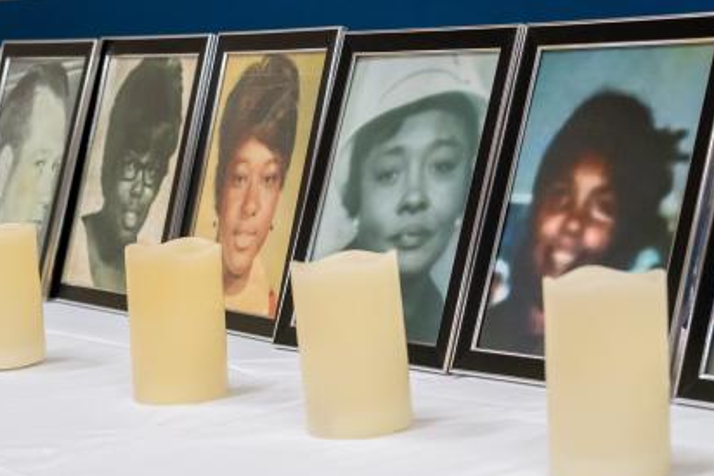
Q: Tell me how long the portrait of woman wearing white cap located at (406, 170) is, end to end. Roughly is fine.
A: 21 centimetres.
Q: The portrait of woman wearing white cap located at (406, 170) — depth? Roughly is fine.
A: 189 centimetres.
